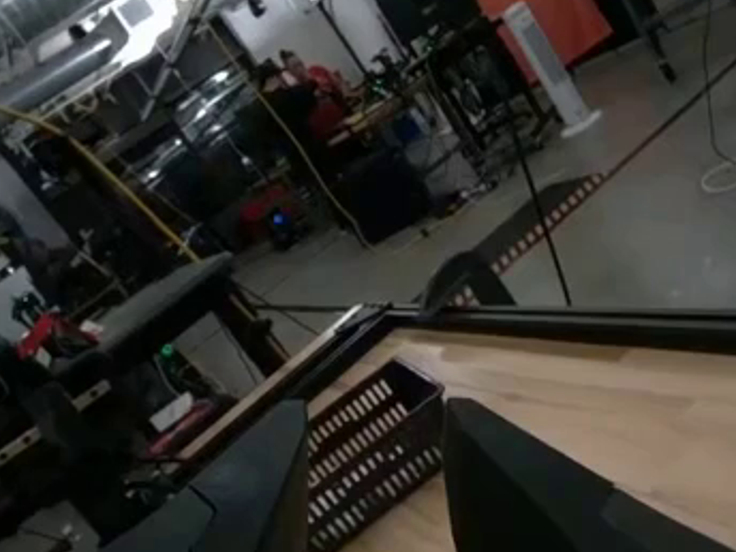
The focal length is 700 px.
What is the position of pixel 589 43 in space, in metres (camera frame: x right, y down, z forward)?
(1.183, -1.249, 3.896)

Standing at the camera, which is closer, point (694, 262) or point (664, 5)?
point (694, 262)

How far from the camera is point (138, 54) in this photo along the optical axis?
14.657 feet

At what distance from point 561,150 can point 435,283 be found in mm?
3607

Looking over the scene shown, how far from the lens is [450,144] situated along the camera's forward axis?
4356 millimetres

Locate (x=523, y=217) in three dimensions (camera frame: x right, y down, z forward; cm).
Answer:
(74.5, -28.3, 346.9)

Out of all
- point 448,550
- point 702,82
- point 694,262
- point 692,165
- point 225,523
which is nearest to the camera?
point 225,523

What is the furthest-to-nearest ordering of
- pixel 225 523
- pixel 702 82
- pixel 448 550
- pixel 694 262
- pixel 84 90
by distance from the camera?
1. pixel 84 90
2. pixel 702 82
3. pixel 694 262
4. pixel 448 550
5. pixel 225 523

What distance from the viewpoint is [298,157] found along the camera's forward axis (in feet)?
15.369

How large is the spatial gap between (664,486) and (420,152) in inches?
161.38

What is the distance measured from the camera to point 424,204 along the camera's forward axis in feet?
13.984

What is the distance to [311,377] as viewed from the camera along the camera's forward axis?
77.3cm

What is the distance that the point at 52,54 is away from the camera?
4.276m

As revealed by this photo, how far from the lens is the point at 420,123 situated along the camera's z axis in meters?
4.332

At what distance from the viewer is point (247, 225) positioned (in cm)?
475.0

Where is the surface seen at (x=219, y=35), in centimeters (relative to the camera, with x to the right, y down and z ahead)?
(-97.9, -156.9, 452.6)

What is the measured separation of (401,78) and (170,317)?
10.987ft

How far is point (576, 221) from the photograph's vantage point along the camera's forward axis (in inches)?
120.75

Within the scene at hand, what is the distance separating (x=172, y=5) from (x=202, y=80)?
1.679 feet

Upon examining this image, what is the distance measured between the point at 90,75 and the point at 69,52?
0.187 m

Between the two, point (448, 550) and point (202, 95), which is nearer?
point (448, 550)

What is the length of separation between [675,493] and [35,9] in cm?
435.2

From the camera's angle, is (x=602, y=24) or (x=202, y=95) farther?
(x=202, y=95)
